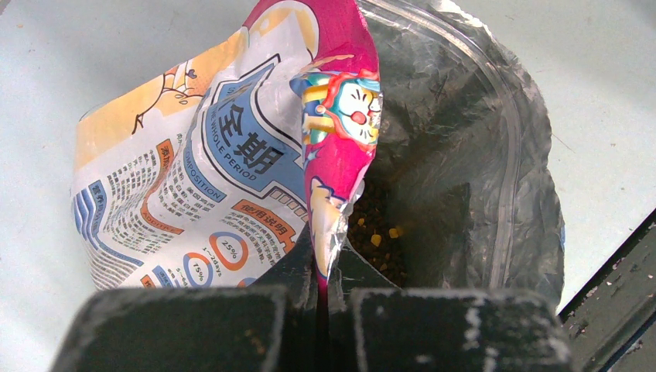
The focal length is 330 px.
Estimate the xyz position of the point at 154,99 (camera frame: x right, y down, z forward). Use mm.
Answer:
(-101, -50, 190)

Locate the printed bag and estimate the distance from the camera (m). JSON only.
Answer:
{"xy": [233, 155], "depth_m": 0.145}

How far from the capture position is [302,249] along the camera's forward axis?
0.345 feet

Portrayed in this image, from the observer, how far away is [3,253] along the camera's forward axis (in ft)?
1.32

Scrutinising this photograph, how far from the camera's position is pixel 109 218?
19.9 cm

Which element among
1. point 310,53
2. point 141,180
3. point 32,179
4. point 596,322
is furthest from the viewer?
point 32,179

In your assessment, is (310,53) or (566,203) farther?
(566,203)

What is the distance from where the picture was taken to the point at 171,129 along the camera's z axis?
0.18m

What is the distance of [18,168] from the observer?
398mm

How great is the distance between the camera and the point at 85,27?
385 mm

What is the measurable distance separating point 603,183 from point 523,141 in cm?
23.2

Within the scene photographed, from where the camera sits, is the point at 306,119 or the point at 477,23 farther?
the point at 477,23

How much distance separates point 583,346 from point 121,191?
440 millimetres

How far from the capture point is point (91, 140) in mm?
206

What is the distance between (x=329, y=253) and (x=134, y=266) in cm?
16.2

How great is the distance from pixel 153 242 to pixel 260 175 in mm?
89

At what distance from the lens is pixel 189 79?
7.20 inches

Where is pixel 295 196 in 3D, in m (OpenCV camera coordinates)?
(-0.015, 0.004, 0.148)
